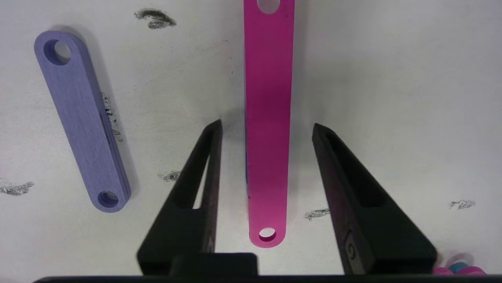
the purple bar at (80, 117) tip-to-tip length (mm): 86
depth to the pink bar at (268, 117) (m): 0.112
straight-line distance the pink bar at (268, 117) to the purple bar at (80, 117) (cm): 8.5
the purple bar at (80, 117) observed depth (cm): 11.4
